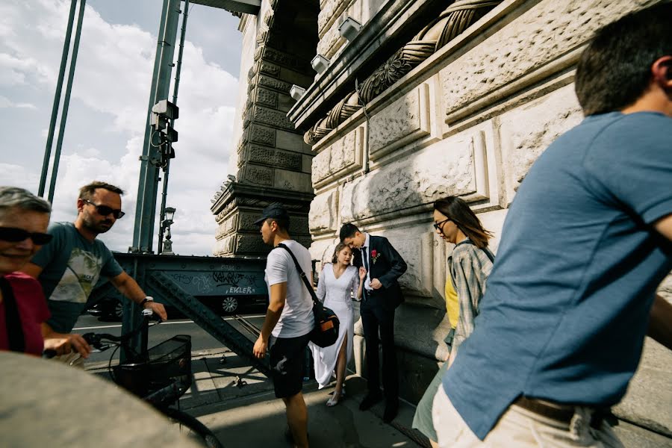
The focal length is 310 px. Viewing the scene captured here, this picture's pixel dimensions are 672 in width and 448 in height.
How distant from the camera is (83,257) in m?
2.14

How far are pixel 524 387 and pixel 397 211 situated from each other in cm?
252

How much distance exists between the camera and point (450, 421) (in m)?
0.79

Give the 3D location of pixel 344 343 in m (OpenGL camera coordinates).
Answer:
(0.09, -1.25, -3.24)

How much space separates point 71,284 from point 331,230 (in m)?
2.72

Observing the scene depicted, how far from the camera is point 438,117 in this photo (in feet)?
9.48

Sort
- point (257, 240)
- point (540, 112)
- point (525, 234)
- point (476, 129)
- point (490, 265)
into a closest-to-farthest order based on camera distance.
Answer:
point (525, 234) → point (490, 265) → point (540, 112) → point (476, 129) → point (257, 240)

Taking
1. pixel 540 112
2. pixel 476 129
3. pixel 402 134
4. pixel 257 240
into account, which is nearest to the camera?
pixel 540 112

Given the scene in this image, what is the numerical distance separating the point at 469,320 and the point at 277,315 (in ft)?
4.04

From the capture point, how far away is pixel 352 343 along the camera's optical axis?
344cm

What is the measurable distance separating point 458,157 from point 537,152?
606 mm

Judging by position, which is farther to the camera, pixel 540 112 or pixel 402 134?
pixel 402 134

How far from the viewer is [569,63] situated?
6.42 feet

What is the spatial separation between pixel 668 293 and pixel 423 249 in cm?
156

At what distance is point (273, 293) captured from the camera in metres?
2.15

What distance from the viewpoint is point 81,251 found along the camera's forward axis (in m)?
2.14

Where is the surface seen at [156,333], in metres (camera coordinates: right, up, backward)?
(-3.75, -2.29, -6.45)

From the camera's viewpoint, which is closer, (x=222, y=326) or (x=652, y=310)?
(x=652, y=310)

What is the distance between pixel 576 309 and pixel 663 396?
1552 mm

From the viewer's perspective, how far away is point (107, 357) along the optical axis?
16.3 feet

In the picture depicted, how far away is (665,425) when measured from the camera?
4.83 ft

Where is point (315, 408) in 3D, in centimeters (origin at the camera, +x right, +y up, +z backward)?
(-19, -175, -293)

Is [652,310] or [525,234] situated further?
[652,310]
